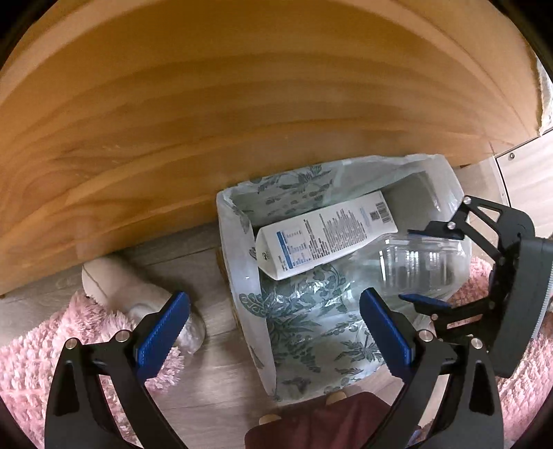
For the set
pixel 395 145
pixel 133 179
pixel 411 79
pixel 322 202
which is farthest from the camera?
pixel 322 202

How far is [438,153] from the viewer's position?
0.207 metres

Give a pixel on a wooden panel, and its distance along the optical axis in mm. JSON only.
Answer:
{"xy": [207, 104], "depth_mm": 65}

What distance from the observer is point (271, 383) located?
145 mm

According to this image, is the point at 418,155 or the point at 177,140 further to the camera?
the point at 418,155

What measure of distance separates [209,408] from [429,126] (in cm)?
52.7

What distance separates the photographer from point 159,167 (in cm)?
9.5

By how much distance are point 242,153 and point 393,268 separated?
177mm

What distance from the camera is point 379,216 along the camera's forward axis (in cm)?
28.1

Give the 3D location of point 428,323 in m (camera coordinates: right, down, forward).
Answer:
(0.173, 0.102, 0.175)

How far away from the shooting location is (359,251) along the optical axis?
25.8cm

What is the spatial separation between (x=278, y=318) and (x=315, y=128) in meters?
0.272

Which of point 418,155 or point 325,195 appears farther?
point 325,195

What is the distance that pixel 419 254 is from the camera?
0.586 ft

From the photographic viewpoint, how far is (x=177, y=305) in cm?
9.3

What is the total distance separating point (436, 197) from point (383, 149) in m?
0.123

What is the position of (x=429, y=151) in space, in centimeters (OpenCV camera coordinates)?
(18.7, -9.7, 19.2)

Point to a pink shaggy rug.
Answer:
(35,363)

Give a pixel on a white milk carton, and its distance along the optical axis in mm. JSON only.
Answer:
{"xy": [321, 238], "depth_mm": 267}

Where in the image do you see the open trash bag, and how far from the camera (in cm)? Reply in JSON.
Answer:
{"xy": [242, 276], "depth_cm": 15.4}

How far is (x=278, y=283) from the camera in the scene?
1.028 feet
